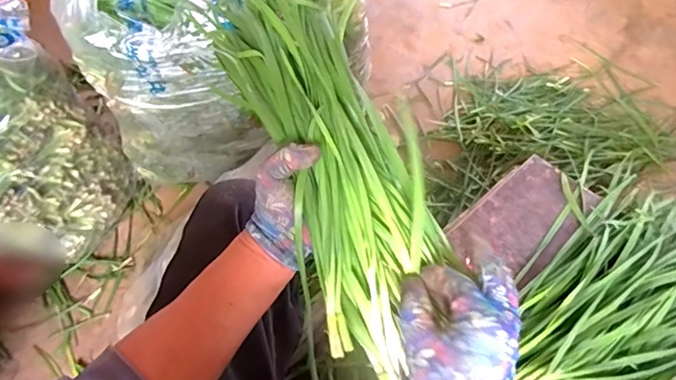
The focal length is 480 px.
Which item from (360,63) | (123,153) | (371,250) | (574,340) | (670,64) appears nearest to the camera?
(371,250)

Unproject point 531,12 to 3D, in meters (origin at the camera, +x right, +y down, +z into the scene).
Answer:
(0.576, -0.529, 1.403)

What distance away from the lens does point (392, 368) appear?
1.387ft

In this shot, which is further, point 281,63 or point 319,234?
point 281,63

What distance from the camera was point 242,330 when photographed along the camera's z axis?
46.5 cm

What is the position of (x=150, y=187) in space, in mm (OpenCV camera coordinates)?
(-430, -9, 1106)

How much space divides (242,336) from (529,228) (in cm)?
49.0

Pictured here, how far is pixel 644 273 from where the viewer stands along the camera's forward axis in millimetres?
655

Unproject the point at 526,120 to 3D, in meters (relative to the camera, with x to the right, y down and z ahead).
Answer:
(0.444, -0.165, 1.131)

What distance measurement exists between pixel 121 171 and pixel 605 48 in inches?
49.80

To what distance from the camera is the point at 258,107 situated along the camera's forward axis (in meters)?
0.482

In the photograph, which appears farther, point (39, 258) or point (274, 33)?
point (39, 258)

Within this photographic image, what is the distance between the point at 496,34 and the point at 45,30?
1.406 metres

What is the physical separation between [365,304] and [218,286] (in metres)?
0.138

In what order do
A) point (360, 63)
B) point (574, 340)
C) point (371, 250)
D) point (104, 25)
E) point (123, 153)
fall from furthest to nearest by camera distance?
point (123, 153) → point (360, 63) → point (104, 25) → point (574, 340) → point (371, 250)

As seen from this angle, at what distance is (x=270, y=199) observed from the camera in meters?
0.455

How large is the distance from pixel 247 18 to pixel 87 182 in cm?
63.0

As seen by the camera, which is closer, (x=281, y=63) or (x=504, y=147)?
(x=281, y=63)

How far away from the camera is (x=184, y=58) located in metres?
0.746

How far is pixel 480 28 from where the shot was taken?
1.376 m

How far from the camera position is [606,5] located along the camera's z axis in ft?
4.561

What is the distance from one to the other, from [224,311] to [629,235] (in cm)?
58.1

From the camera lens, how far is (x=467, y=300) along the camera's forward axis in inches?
14.69
